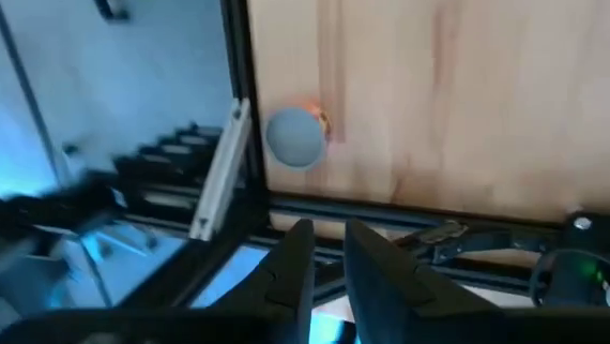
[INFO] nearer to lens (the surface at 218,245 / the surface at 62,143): the surface at 218,245
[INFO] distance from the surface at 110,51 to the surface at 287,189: 29.1 centimeters
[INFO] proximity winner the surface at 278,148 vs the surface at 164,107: the surface at 278,148
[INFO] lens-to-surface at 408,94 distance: 32.4 centimeters
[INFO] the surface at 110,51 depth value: 44.1 centimeters
